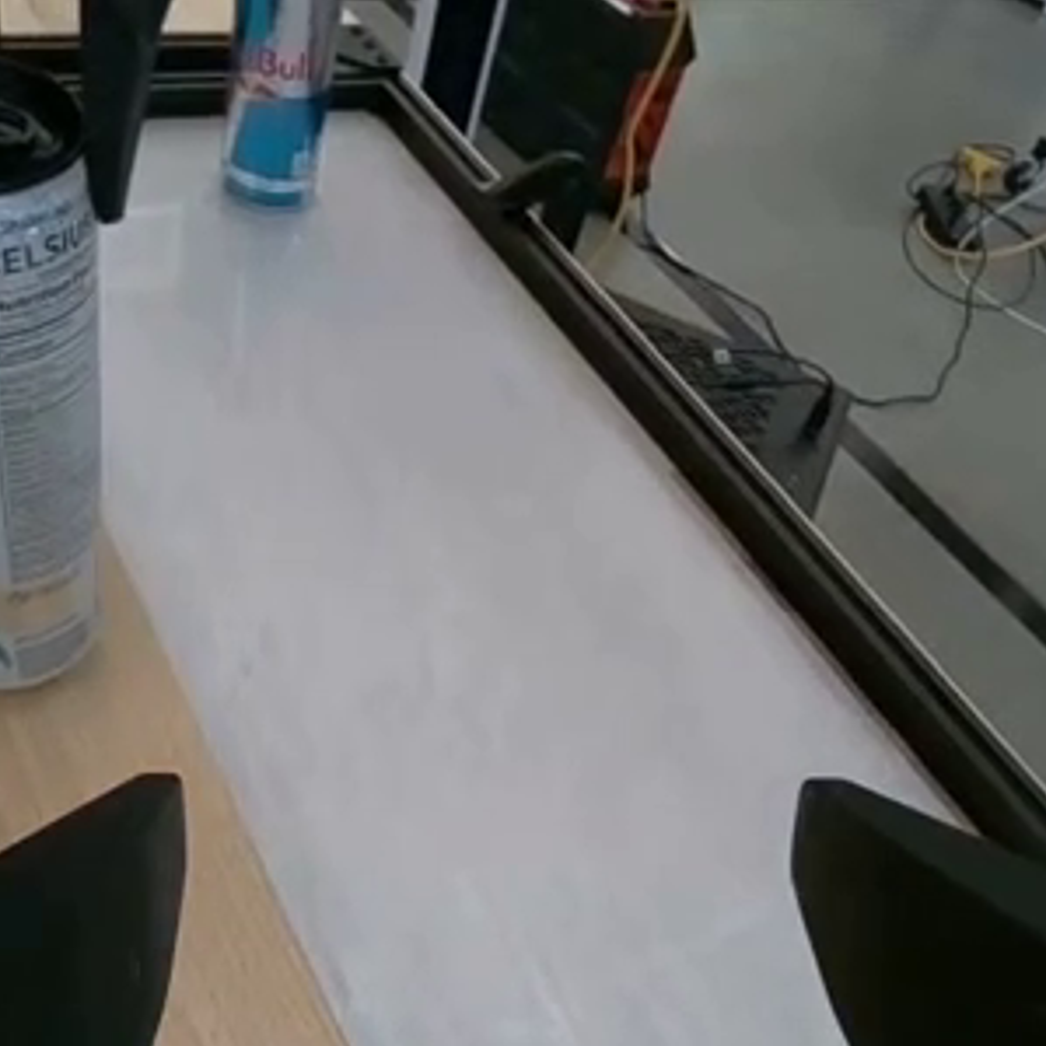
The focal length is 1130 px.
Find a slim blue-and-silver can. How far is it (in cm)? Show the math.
Location: (274, 176)
Endpoints: (231, 95), (325, 103)
Span in pixels = √((325 - 231)² + (103 - 95)²) = 94 px
Physical span ≈ 4.9 cm
Distance from the camera = focal length · physical span / span in pixels = 1130 · 4.9 / 94 = 58.9 cm
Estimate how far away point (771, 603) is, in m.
0.500
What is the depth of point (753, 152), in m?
3.014
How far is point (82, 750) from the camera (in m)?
0.325
